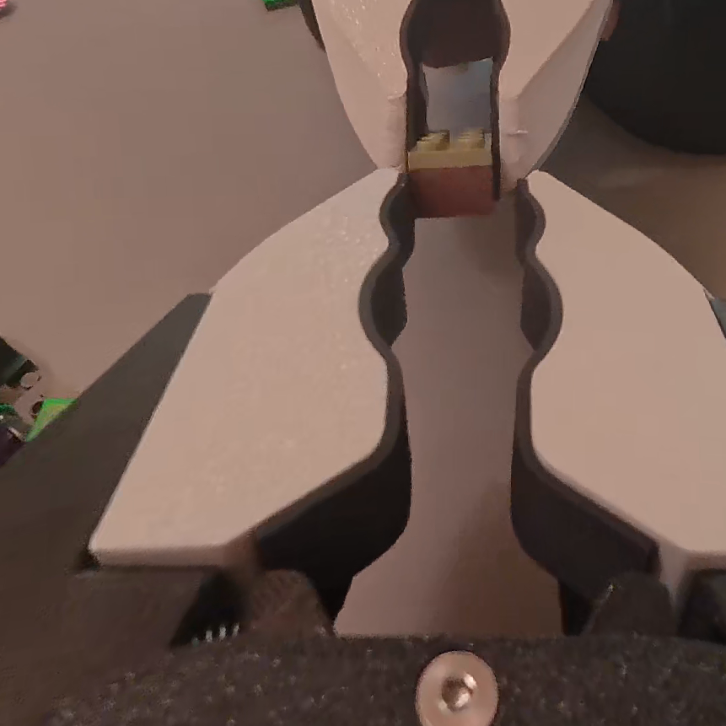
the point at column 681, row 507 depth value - 67 mm.
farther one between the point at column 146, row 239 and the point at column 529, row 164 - The point at column 146, row 239.
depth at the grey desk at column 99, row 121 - 270 mm.
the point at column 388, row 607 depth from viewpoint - 176 mm.
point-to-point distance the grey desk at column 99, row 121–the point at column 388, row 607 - 209 mm.
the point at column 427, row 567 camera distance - 178 mm.
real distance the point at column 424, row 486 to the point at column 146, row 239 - 127 mm.
